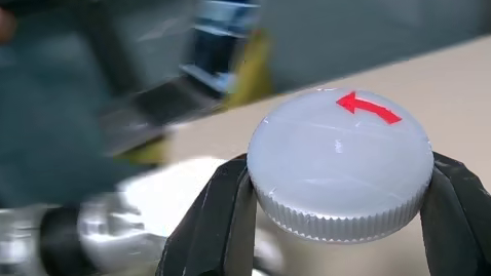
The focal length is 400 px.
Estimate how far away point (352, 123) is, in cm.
11.8
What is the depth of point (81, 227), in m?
0.295
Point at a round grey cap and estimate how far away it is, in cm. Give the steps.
Pixel: (340, 163)
Opposite edges: (248, 166), (433, 166)
Apparent span = 433 − 248 = 185 px
Actual span ≈ 5.1 cm
Depth = focal length × actual span / apparent span = 400 × 5.1 / 185 = 11.0 cm
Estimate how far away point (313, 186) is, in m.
0.105
